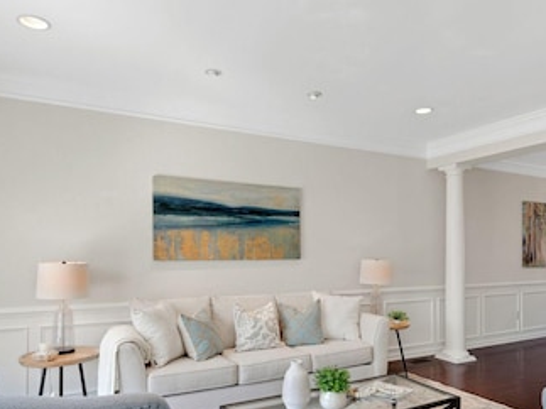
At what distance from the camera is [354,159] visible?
504cm

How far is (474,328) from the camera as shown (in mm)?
5642

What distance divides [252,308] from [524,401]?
2.46m

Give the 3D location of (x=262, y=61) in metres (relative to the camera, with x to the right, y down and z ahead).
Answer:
(-0.06, -0.97, 3.28)

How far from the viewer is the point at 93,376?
3.64m

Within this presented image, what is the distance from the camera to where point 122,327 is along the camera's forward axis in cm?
342

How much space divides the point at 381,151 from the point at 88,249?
3233 millimetres

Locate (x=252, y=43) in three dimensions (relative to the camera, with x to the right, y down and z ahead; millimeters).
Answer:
(-114, -1002, 3003)

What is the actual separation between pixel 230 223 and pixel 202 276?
0.56m

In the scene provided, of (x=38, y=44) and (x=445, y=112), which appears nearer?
(x=38, y=44)

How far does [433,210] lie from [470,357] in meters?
1.81

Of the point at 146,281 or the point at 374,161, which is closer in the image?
the point at 146,281

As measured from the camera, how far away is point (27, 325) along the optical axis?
11.5ft

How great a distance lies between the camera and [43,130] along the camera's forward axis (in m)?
3.74

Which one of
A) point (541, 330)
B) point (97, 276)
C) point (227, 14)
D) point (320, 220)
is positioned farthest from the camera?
point (541, 330)

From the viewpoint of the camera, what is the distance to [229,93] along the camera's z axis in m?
3.93

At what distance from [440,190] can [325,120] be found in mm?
1930

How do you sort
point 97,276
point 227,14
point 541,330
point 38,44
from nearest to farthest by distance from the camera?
point 227,14, point 38,44, point 97,276, point 541,330

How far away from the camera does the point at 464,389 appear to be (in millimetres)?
3903

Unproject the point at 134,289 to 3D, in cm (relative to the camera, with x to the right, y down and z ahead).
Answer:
(-117, 74, 388)

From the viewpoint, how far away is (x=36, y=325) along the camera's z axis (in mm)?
3526

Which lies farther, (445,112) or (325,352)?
(445,112)

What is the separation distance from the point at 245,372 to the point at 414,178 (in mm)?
3270
